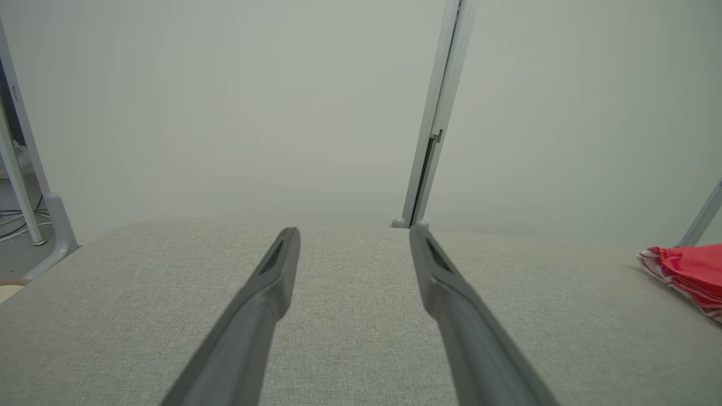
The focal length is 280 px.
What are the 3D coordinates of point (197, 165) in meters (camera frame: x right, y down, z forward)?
(-0.405, -0.129, 0.687)

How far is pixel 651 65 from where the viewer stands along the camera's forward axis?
648 mm

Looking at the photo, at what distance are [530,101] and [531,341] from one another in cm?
64.2

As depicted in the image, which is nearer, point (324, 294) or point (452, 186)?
point (324, 294)

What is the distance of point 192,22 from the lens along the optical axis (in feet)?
1.821

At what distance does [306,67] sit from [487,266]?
553 millimetres

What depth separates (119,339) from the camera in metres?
0.218

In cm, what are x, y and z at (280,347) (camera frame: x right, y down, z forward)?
(-6.5, 10.8, 22.6)

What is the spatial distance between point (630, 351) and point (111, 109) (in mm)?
988

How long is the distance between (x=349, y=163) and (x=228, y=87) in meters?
0.327

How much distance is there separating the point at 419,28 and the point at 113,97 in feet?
2.313

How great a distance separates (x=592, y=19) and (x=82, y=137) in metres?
1.233

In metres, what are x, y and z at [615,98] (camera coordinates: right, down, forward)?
(0.665, -0.308, 0.683)

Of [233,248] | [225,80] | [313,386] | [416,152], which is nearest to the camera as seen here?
[313,386]

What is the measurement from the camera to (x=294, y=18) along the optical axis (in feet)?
1.874

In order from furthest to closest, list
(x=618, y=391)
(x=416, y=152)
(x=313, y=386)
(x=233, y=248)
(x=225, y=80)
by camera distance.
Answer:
(x=416, y=152) → (x=225, y=80) → (x=233, y=248) → (x=618, y=391) → (x=313, y=386)

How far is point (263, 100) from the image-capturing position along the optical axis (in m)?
0.635

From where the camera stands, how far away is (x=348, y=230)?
1.467 ft

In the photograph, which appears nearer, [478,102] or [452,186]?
[478,102]

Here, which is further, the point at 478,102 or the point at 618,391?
the point at 478,102

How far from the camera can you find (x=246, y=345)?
0.062 metres

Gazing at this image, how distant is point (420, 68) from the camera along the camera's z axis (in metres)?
0.634

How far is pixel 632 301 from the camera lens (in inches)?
13.49
